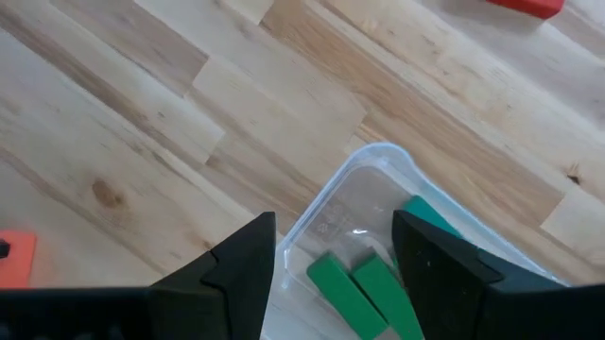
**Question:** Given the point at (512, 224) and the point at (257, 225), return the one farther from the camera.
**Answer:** the point at (512, 224)

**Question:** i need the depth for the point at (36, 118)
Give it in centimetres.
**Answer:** 27.6 centimeters

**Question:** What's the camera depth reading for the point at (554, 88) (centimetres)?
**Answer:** 25.7 centimeters

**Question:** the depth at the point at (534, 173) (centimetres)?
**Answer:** 26.1 centimeters

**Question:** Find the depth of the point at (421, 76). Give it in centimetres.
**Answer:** 26.2 centimeters

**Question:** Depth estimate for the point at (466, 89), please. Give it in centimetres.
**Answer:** 26.1 centimeters

